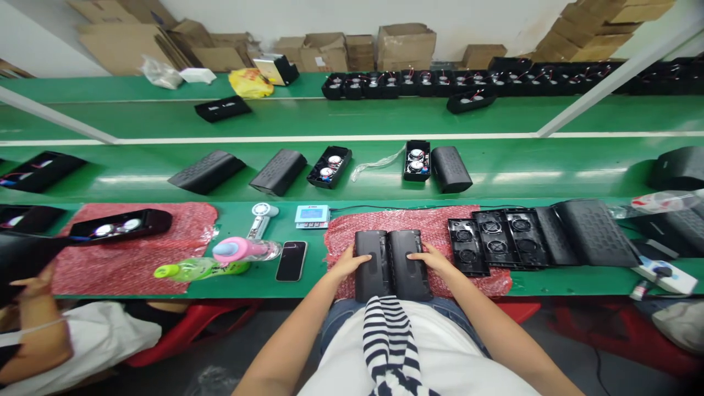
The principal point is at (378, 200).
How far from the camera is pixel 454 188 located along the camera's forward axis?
1.991 ft

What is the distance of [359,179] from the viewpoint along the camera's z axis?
705 millimetres

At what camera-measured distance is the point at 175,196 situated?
0.653 meters

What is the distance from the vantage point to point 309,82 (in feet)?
3.473

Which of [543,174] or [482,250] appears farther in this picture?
[543,174]

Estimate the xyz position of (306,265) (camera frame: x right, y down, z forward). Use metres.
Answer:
(-0.228, 0.272, 0.550)

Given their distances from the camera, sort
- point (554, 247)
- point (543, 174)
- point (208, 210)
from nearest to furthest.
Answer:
point (554, 247) < point (208, 210) < point (543, 174)

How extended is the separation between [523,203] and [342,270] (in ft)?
2.313

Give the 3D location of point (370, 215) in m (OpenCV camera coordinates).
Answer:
(-0.030, 0.071, 0.614)

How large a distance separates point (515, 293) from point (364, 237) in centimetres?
49.9

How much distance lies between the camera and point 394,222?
602 millimetres

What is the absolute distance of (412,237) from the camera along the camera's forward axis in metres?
0.484

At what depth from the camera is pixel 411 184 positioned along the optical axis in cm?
69.4

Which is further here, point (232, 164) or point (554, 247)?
point (232, 164)

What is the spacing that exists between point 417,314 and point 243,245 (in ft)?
1.426

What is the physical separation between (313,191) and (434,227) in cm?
49.0

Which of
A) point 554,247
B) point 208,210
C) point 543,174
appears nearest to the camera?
point 554,247

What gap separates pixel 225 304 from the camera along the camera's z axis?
0.862 meters

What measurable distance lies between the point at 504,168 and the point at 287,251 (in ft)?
3.174

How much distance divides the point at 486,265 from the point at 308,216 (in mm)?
591

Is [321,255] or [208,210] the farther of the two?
[208,210]

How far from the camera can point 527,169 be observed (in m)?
0.747

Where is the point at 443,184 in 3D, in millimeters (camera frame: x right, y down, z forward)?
(232, -76, 621)
